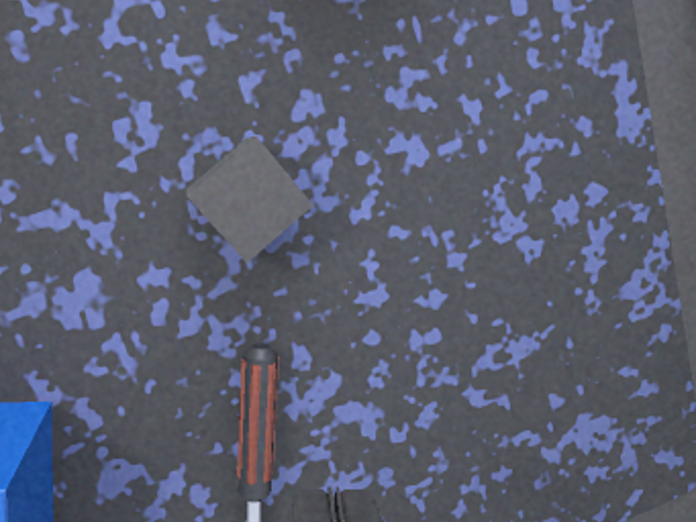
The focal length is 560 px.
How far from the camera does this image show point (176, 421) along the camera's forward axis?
210mm

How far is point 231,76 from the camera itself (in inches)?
7.51

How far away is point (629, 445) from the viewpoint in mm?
274

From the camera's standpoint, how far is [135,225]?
0.191 meters

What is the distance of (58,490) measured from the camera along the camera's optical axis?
20.3 centimetres

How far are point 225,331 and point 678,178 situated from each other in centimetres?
20.3

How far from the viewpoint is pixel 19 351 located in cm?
18.9

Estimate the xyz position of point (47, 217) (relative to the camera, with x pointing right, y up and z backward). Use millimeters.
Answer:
(-103, 15, -182)

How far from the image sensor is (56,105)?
0.176 meters

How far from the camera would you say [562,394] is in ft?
0.846

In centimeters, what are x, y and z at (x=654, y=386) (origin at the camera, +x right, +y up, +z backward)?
(13.7, -5.6, -27.1)
